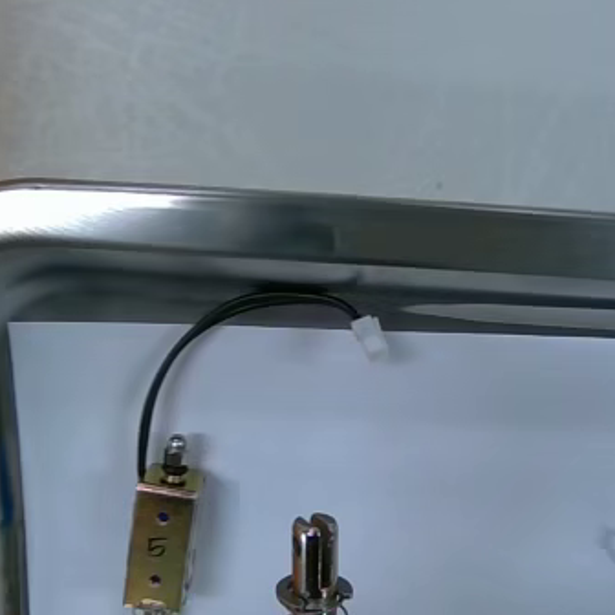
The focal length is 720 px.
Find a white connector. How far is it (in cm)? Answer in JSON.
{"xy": [368, 332], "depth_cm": 16.5}
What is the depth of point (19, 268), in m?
0.14
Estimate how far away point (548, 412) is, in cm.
17.4
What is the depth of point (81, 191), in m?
0.13
